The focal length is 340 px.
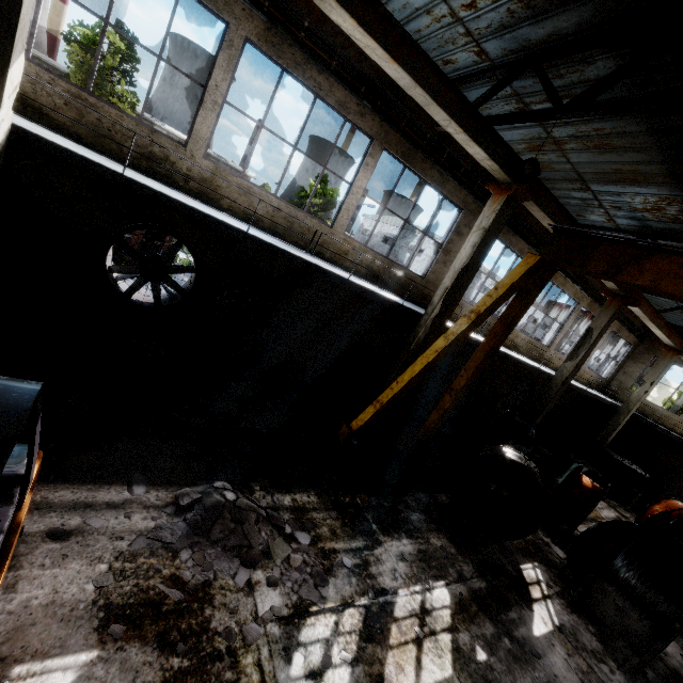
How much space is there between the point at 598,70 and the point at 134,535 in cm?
1092

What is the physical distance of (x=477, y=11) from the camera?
6.38 meters

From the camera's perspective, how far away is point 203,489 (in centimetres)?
565

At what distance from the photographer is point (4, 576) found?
3617 mm

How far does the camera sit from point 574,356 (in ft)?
44.2

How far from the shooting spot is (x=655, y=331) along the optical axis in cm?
1564

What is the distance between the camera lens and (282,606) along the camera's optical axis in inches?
184

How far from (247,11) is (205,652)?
1090cm

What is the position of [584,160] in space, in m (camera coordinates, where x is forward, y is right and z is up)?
(9.17, 6.52, 4.86)

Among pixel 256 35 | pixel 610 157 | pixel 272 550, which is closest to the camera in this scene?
pixel 272 550

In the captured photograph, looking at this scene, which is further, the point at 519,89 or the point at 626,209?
the point at 626,209

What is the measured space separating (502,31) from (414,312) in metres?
5.95

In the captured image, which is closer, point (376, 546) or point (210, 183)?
point (376, 546)

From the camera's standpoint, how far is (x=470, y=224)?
39.3 feet

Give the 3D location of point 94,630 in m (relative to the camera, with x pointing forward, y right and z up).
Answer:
(3.57, -2.58, -3.02)

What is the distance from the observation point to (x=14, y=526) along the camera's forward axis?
3238mm

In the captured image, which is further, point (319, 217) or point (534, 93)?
point (319, 217)

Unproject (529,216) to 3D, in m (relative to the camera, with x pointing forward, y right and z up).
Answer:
(13.01, 7.17, 4.78)

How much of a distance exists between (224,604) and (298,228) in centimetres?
832

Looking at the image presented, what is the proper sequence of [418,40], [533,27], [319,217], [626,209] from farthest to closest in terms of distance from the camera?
1. [319,217]
2. [626,209]
3. [418,40]
4. [533,27]

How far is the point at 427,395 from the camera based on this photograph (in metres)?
15.1

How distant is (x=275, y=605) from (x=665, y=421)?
2510 cm

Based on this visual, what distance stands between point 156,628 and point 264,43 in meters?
10.4
